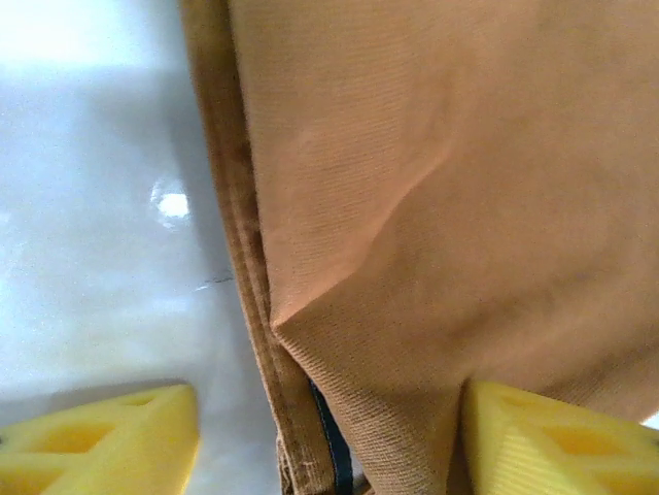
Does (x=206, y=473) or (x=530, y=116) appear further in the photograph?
(x=530, y=116)

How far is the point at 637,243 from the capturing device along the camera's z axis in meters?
0.131

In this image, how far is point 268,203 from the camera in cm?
7.9

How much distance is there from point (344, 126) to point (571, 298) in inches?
3.49

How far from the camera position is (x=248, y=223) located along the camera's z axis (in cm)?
8.1

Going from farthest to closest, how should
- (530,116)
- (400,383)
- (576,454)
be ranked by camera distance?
1. (530,116)
2. (400,383)
3. (576,454)

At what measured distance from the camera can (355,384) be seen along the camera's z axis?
0.282 ft

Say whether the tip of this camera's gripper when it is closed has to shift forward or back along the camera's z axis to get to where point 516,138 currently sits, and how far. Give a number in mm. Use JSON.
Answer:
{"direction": "forward", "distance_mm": 24}

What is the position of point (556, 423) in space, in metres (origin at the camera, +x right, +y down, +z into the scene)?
(0.041, 0.030, 0.071)

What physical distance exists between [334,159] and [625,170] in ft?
0.377

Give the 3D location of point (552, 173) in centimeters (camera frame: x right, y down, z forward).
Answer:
(7.0, -2.4, 12.3)

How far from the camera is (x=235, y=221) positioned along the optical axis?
0.265 ft

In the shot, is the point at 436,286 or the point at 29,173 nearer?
the point at 29,173

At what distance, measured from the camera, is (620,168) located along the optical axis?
13.5 cm

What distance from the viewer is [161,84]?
0.082 meters

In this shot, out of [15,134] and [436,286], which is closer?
[15,134]

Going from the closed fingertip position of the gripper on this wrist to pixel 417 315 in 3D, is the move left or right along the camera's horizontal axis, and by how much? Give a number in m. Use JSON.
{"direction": "right", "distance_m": 0.022}

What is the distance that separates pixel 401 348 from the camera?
0.093 metres

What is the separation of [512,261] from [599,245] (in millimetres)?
36

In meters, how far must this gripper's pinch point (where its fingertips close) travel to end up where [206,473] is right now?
0.034

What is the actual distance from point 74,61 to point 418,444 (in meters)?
0.103

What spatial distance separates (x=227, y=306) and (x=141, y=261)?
0.021 metres

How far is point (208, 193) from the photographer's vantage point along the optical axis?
0.089m

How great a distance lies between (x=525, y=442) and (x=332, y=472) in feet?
0.153

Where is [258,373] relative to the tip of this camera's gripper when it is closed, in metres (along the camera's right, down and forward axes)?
(-0.017, -0.004, 0.006)

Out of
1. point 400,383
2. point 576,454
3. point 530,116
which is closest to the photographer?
point 576,454

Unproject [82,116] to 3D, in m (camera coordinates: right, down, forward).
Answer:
(-0.046, -0.026, 0.076)
